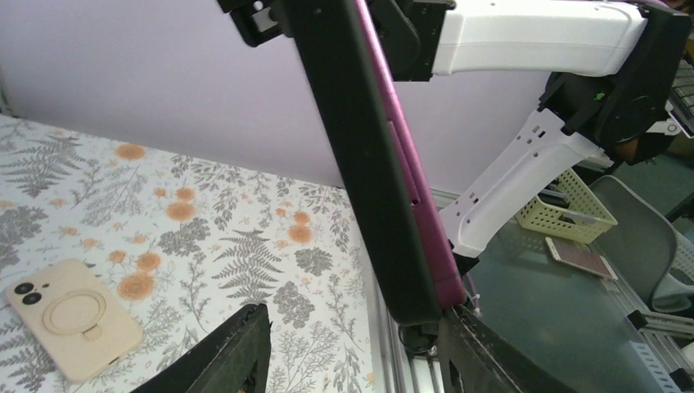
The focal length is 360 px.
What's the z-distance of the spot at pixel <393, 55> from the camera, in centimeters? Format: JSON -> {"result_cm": 24.4}
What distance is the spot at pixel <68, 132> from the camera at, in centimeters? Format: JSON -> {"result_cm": 62.1}
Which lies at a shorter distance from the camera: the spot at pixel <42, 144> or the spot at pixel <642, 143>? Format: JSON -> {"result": "spot at pixel <642, 143>"}
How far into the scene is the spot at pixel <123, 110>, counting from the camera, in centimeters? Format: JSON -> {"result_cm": 67.1}
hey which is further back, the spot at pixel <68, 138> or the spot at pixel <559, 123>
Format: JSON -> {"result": "spot at pixel <68, 138>"}
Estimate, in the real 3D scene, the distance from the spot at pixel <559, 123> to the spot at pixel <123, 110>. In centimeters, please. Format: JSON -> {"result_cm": 72.3}
